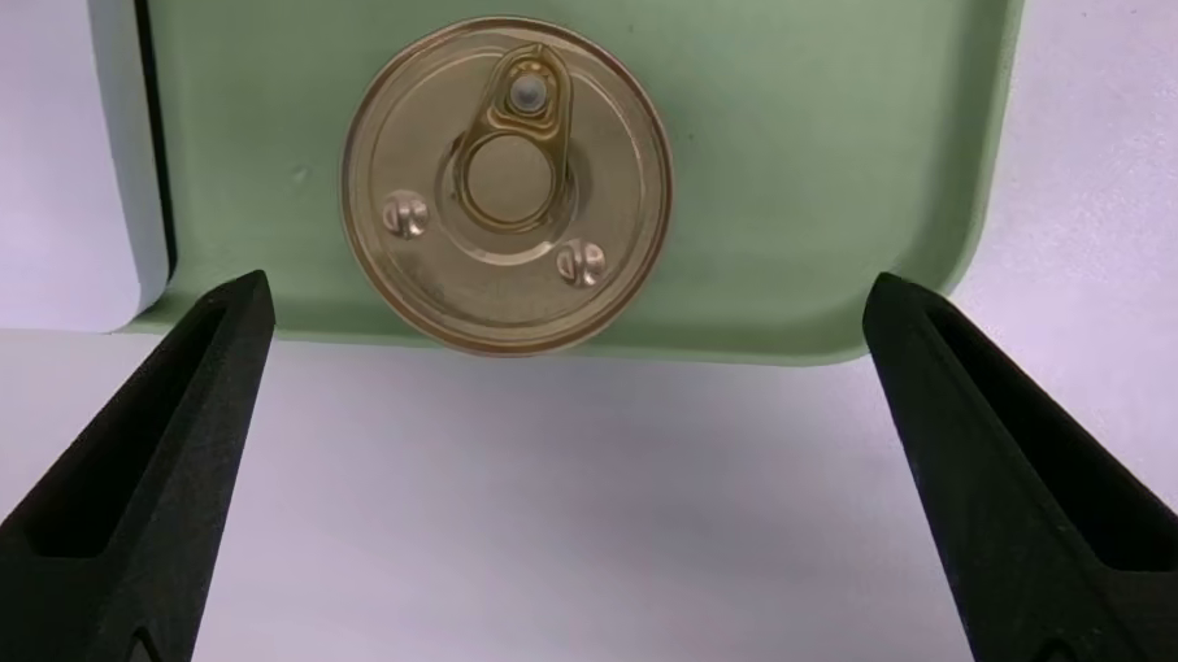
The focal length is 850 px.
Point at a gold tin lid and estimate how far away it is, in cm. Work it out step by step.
Position in the image: (505, 161)
Edges: (507, 18), (507, 355)
Apparent size = 355 - 18 = 337 px
Real size ≈ 6.4 cm
Distance = focal length × real size / apparent size = 850 × 6.4 / 337 = 16.1 cm
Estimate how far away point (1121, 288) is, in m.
0.185
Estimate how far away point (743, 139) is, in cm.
18.8
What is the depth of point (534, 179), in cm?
16.4
